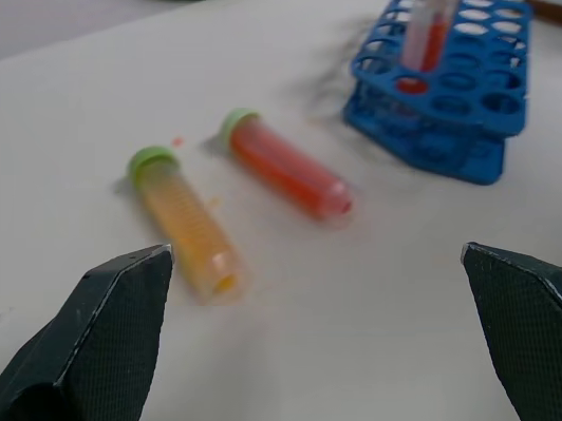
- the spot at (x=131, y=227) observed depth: 24.8 centimeters
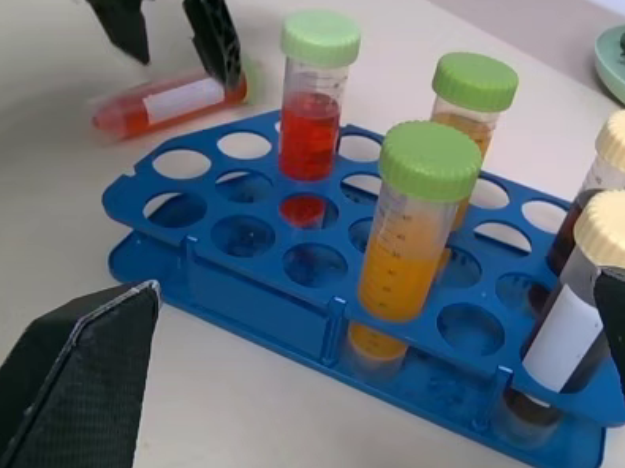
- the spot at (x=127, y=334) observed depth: 8.6 centimeters
